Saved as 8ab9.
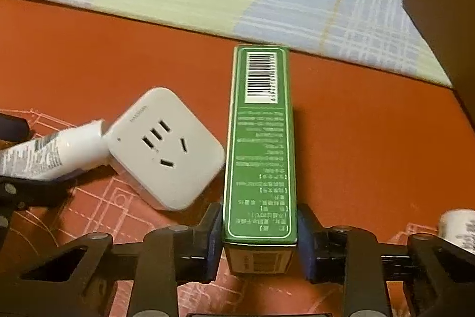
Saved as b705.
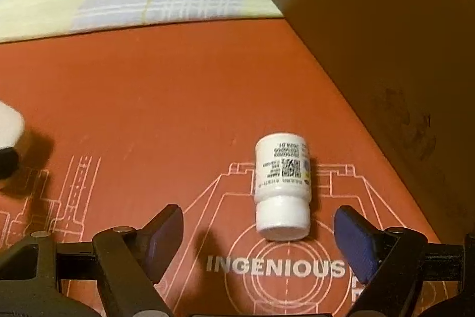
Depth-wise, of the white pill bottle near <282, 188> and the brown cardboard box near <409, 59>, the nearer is the brown cardboard box.
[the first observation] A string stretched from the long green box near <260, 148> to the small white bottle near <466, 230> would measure 12 cm.
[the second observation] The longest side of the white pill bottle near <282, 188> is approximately 5 cm.
